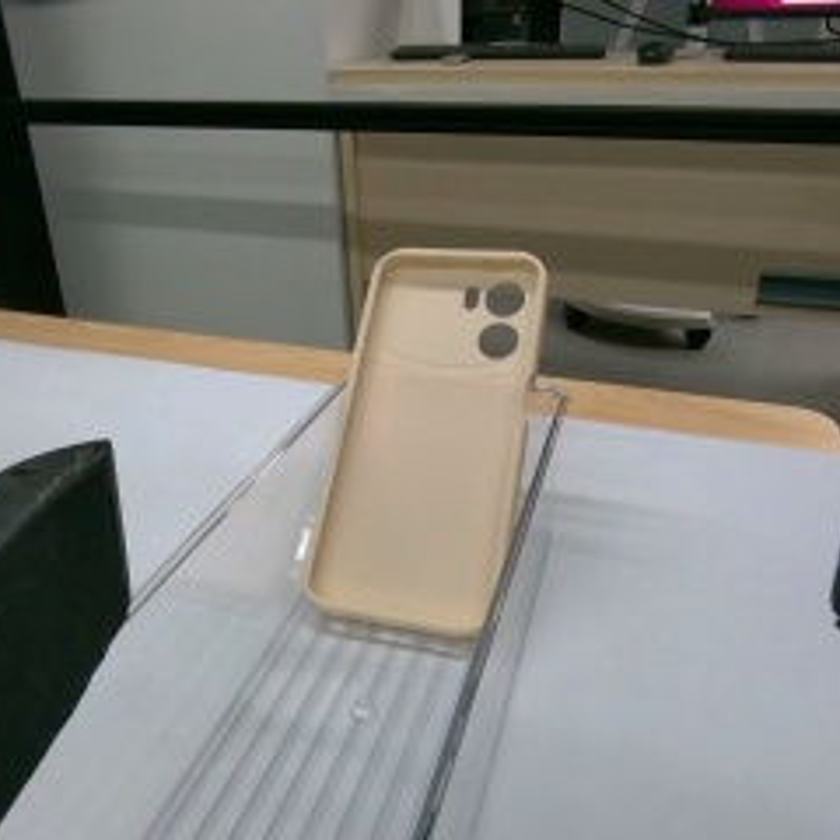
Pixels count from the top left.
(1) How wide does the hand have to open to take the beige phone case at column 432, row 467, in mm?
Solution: roughly 80 millimetres
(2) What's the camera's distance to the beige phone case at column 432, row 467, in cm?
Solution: roughly 31.4 centimetres
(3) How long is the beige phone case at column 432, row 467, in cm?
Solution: roughly 16.8 centimetres
